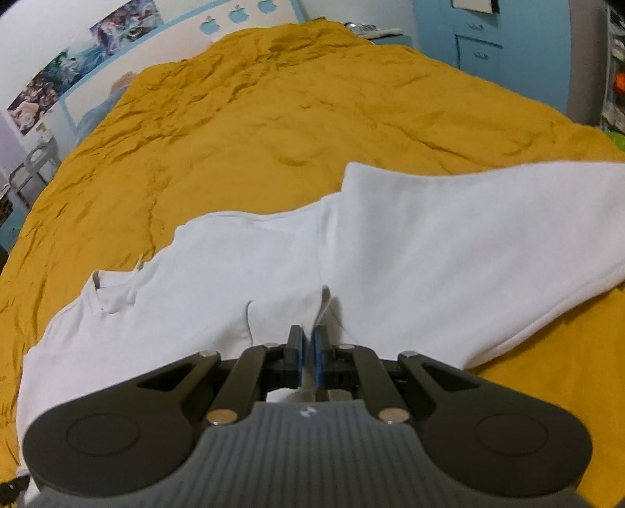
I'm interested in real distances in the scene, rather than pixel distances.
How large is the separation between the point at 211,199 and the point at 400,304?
0.909ft

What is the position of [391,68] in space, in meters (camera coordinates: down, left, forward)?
(-0.448, -0.191, 0.539)

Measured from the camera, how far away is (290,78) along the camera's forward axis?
66.7 centimetres

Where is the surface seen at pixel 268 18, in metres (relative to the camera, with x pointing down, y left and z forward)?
(-1.389, 0.227, 1.205)

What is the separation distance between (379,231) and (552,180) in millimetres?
190

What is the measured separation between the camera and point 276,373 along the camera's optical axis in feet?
0.307

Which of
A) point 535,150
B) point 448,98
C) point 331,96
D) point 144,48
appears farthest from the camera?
point 144,48

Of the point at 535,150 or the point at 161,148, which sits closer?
the point at 535,150

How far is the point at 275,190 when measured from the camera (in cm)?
32.3

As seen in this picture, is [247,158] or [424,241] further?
[247,158]

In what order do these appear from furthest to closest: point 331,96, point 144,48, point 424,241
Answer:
point 144,48 > point 331,96 > point 424,241

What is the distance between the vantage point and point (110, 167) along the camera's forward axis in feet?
2.469

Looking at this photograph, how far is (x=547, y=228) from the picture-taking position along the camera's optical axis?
171 mm

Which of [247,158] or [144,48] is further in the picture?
[144,48]

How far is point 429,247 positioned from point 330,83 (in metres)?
0.509

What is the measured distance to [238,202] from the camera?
0.332 meters

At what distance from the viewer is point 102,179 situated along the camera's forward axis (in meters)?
0.687

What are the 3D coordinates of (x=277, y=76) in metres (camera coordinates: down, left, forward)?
(-0.550, 0.090, 0.729)

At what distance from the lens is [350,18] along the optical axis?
1.344 metres

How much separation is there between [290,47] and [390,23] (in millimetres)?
1049

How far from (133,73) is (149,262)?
1.634m

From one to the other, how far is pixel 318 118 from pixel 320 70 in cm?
37.7

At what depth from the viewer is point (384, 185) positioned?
235 millimetres
